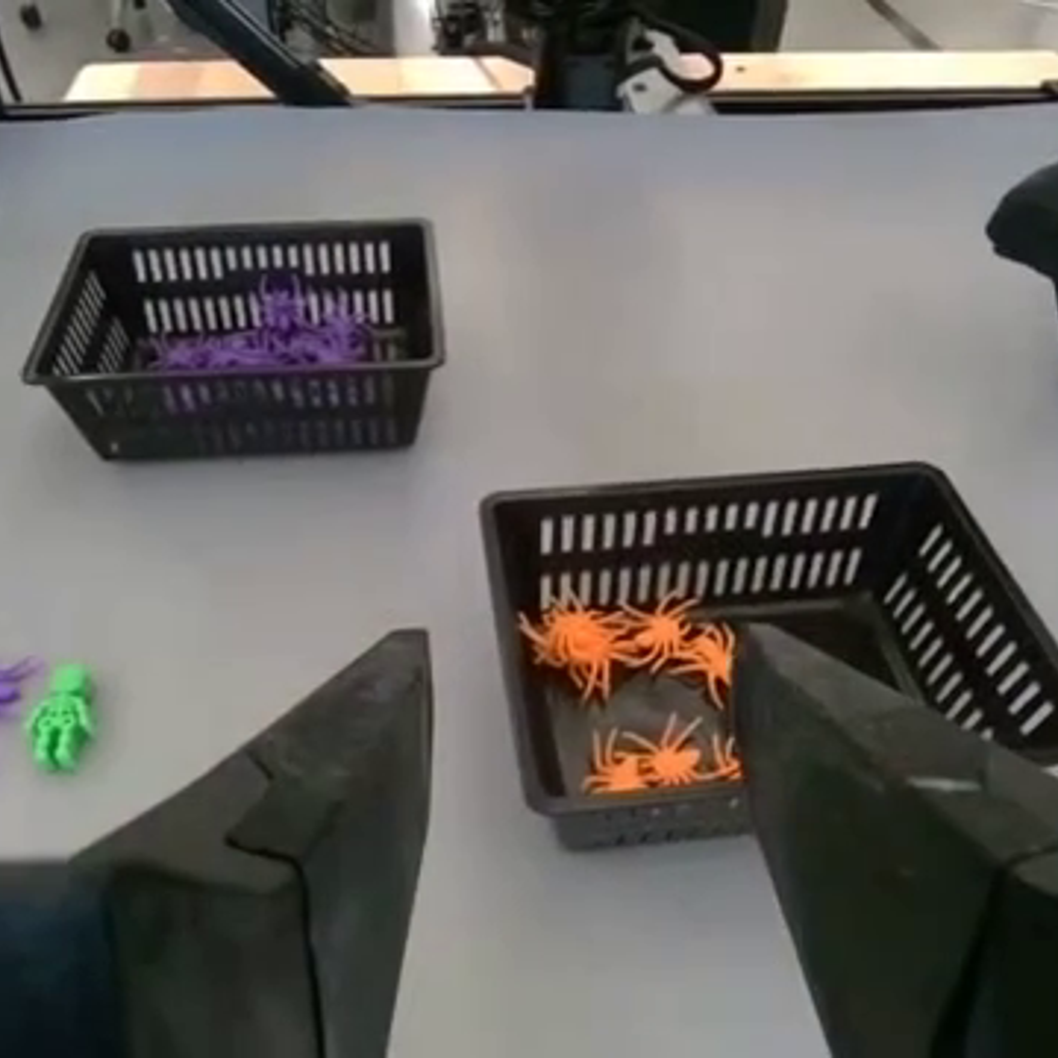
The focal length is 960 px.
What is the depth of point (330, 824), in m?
0.063
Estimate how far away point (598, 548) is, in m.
0.311
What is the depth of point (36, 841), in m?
0.273
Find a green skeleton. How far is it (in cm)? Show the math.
Pixel: (63, 715)
Edges: (60, 665), (60, 771)
Apparent size = 771 - 665 = 106 px
True size ≈ 3.5 cm
Depth = focal length * true size / apparent size = 960 * 3.5 / 106 = 31.7 cm
